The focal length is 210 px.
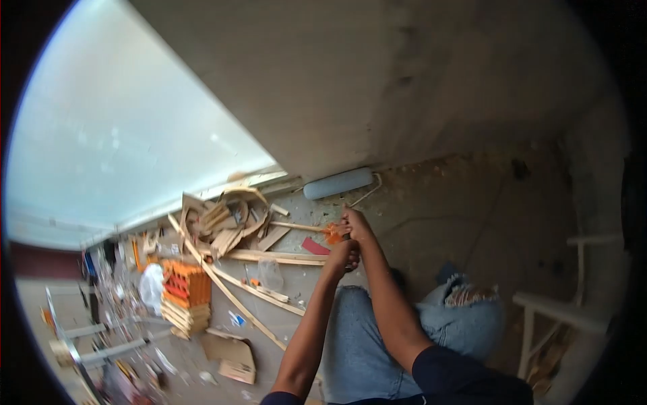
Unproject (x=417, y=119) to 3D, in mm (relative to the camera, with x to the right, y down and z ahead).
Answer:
(211, -185, 396)

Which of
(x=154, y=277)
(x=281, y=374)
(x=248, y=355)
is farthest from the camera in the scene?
(x=154, y=277)

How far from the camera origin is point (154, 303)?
0.705m

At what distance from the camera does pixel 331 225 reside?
2.321ft

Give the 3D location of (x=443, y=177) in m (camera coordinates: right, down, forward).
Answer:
(0.462, -0.100, 0.689)

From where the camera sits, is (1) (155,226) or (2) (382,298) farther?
(1) (155,226)

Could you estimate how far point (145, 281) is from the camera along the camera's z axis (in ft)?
2.433

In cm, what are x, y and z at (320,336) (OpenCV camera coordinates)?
(-0.4, 26.8, 35.7)

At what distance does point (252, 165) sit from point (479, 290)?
27.54 inches

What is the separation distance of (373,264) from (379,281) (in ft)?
0.142

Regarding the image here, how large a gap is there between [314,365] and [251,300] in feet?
1.557

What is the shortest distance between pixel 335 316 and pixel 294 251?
1.142ft

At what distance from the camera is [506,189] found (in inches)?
24.13

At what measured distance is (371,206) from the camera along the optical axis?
736 mm

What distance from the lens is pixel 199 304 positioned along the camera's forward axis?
66.3cm

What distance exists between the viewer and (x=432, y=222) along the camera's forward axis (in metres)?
0.682

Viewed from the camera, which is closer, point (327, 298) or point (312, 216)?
point (327, 298)

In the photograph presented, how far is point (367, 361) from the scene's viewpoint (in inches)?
13.87

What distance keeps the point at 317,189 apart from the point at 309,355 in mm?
505

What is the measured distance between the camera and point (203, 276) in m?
0.695

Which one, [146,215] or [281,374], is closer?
[281,374]

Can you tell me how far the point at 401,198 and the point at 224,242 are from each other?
676 mm

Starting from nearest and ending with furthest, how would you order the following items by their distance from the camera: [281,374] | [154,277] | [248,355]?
[281,374], [248,355], [154,277]
